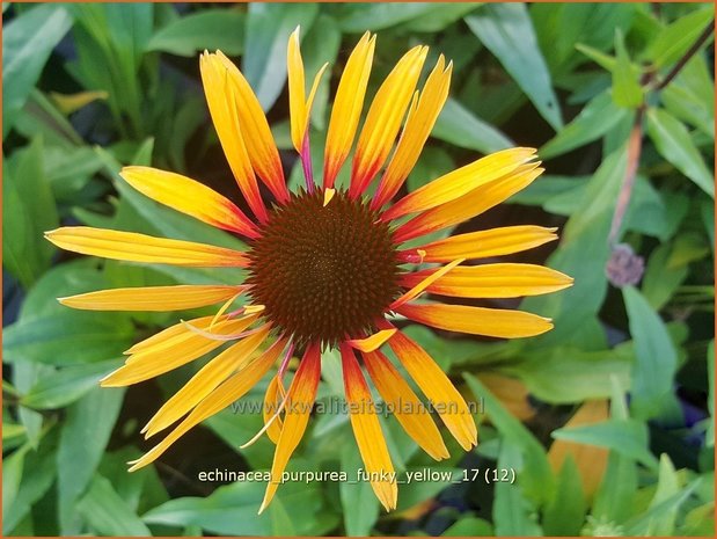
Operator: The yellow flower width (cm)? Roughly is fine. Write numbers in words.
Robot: Nine centimetres
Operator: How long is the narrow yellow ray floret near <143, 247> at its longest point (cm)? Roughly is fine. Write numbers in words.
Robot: Four centimetres
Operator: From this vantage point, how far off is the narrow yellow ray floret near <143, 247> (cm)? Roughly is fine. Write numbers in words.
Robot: Twenty-one centimetres
